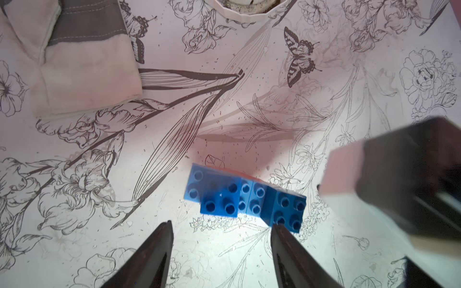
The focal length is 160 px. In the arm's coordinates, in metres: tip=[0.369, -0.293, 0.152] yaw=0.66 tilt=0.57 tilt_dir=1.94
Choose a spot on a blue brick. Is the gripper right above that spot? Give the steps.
Blue brick: at (284, 206)
Spot straight below the gripper: (214, 210)
Error right in the image ≈ 0.064 m
Error up in the image ≈ -0.001 m
Image right, in the arm's axes = (cos(yaw), sin(yaw)) = (cos(0.66), sin(0.66)) = (0.790, 0.613)
Image up, in the arm's axes = (-sin(yaw), cos(yaw)) = (-0.613, 0.790)
Move = error right * image right + error up * image up = 0.064 * (0.790, 0.613) + (-0.001) * (-0.613, 0.790) = (0.051, 0.038) m
Goal = tip + move = (0.369, -0.293) + (0.051, 0.038) = (0.420, -0.255) m
Length of the move = sqrt(0.051^2 + 0.038^2) = 0.064 m
Lined up (within 0.02 m)? 0.064 >= 0.02, so no
